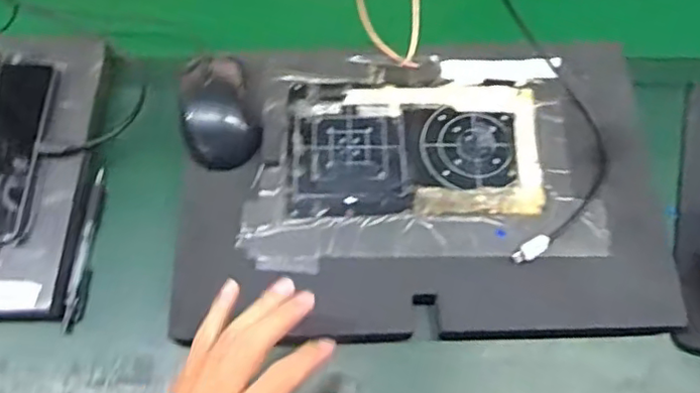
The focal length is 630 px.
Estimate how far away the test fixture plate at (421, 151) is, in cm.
52.4
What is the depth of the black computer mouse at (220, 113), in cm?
53.1
